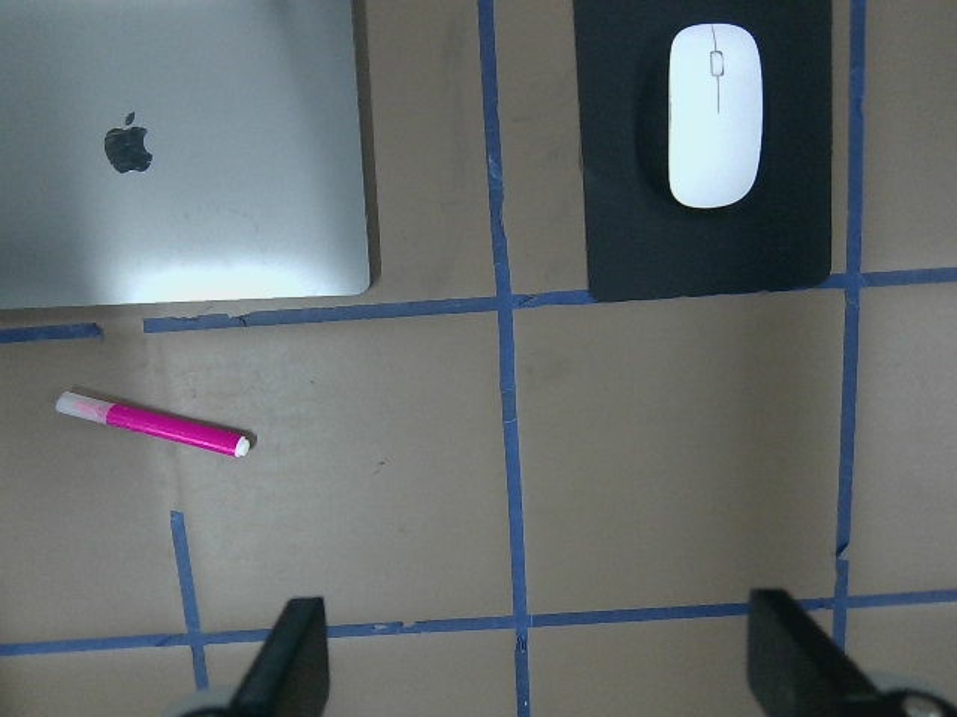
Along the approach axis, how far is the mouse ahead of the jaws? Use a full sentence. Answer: The mouse lies ahead of the gripper tips, along the gripper axis, by 29.3 centimetres.
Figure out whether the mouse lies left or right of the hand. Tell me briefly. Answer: The mouse is positioned to the gripper's right.
